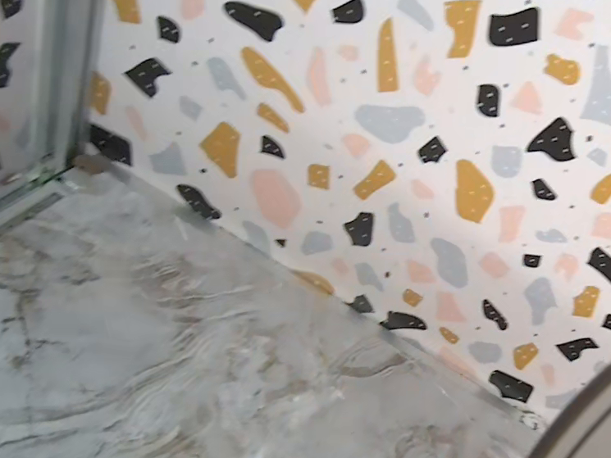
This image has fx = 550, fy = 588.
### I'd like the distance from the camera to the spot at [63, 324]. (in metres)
Somewhere near 0.510 metres.

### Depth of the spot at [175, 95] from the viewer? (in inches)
That's 24.0 inches.

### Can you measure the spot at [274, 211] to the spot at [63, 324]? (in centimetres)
About 21.2 centimetres, straight-line.

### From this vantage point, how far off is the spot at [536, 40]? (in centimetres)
The depth is 43.9 centimetres.

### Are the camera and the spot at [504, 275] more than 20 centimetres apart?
yes

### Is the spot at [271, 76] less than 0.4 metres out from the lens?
no

